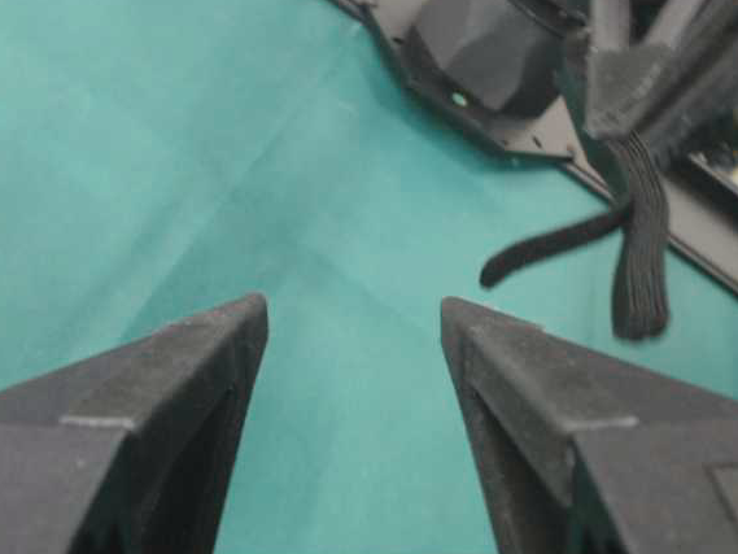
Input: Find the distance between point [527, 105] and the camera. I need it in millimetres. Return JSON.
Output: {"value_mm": 669}
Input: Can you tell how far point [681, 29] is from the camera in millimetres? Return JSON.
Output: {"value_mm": 246}
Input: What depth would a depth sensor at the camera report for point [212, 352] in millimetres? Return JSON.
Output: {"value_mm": 117}
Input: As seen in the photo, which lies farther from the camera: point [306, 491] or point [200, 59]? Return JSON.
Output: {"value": "point [200, 59]"}
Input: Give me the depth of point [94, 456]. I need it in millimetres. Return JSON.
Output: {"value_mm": 82}
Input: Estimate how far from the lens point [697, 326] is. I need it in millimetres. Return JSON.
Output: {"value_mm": 661}
